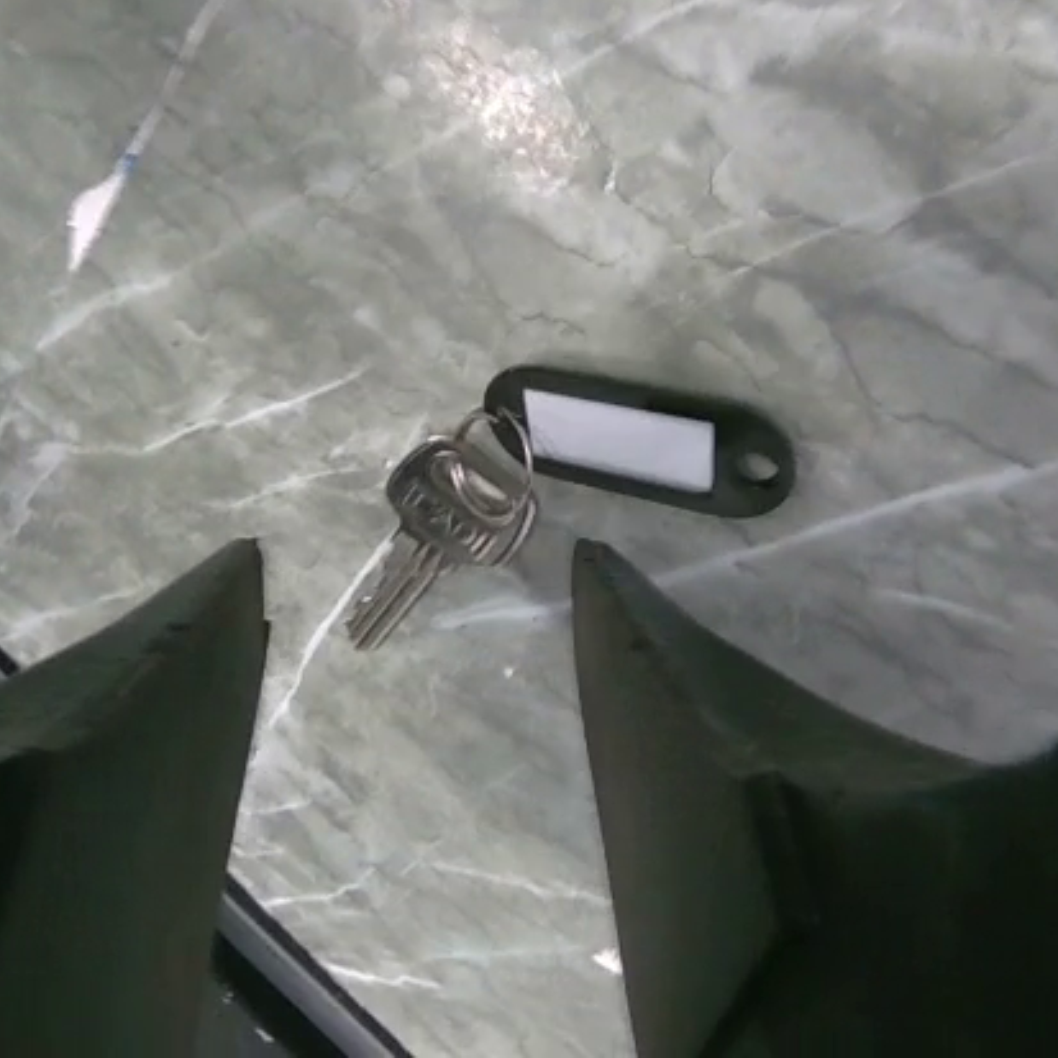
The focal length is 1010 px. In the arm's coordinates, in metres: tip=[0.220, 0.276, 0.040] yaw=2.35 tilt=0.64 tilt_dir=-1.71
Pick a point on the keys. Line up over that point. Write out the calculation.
Keys: at (436, 521)
Going straight down, the gripper lands at: (485, 492)
Gap right in the image ≈ -0.008 m
Gap up in the image ≈ -0.007 m
Image right, in the arm's axes = (cos(yaw), sin(yaw)) = (cos(2.35), sin(2.35)) = (-0.703, 0.711)
Image up, in the arm's axes = (-sin(yaw), cos(yaw)) = (-0.711, -0.703)
Move = gap right × image right + gap up × image up = -0.008 × (-0.703, 0.711) + (-0.007) × (-0.711, -0.703) = (0.011, -0.001) m
Target = tip + move = (0.220, 0.276) + (0.011, -0.001) = (0.231, 0.275) m
Distance to move = √(0.011² + (-0.001)²) = 0.011 m
Lined up before the move (within 0.02 m)? 0.011 < 0.02, so yes
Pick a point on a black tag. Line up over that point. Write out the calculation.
Black tag: at (631, 439)
Going straight down, the gripper lands at: (485, 492)
Gap right in the image ≈ 0.025 m
Gap up in the image ≈ 0.014 m
Image right, in the arm's axes = (cos(yaw), sin(yaw)) = (cos(2.35), sin(2.35)) = (-0.703, 0.711)
Image up, in the arm's axes = (-sin(yaw), cos(yaw)) = (-0.711, -0.703)
Move = gap right × image right + gap up × image up = 0.025 × (-0.703, 0.711) + 0.014 × (-0.711, -0.703) = (-0.028, 0.008) m
Target = tip + move = (0.220, 0.276) + (-0.028, 0.008) = (0.192, 0.284) m
Distance to move = √((-0.028)² + 0.008²) = 0.029 m
Lined up before the move (within 0.02 m)? 0.029 ≥ 0.02, so no
